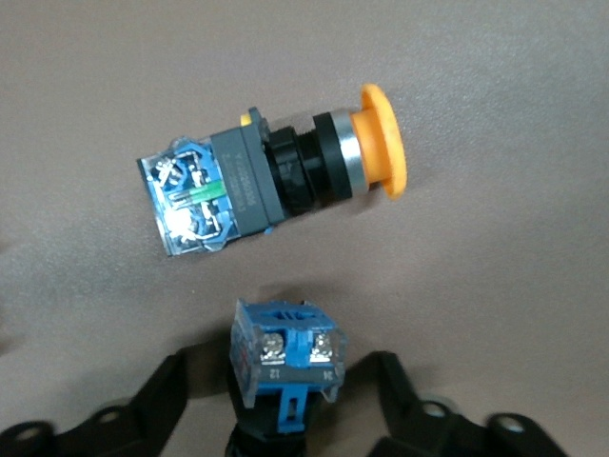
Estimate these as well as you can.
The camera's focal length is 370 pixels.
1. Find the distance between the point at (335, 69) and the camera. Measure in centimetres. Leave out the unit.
14.0
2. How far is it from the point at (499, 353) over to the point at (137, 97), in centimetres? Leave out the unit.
17.6
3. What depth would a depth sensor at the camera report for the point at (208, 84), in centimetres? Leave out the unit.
14.0
